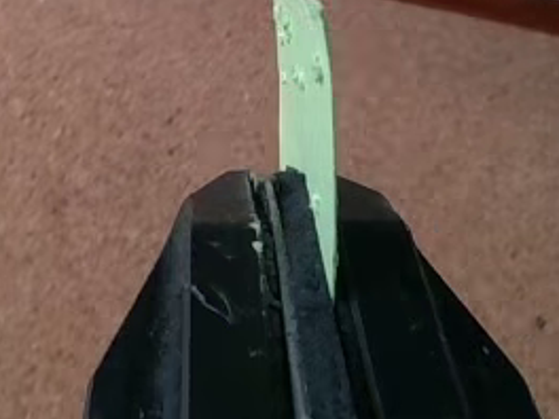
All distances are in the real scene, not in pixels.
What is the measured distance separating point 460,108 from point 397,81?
0.021 metres

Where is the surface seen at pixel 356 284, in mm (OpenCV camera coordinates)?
(6, 6, 70)

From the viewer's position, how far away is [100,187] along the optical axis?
234 millimetres

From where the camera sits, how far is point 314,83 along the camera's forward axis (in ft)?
0.284

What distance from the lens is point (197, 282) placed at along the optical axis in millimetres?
70

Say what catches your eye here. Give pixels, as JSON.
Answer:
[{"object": "green note", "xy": [305, 104]}]

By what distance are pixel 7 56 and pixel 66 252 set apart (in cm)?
8.0

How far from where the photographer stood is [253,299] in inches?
2.71

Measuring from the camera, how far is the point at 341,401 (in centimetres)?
6.4

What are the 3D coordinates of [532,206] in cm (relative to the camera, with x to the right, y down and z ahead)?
(7.0, -0.1, 24.3)

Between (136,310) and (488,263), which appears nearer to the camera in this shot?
(136,310)

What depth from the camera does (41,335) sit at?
0.205 meters

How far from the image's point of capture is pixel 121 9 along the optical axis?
0.280 m

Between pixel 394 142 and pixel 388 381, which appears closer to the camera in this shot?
pixel 388 381

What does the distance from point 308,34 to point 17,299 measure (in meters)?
0.142

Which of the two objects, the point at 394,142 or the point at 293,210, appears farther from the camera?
the point at 394,142

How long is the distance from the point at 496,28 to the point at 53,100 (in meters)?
0.150

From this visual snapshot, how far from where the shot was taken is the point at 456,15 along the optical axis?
0.291 m
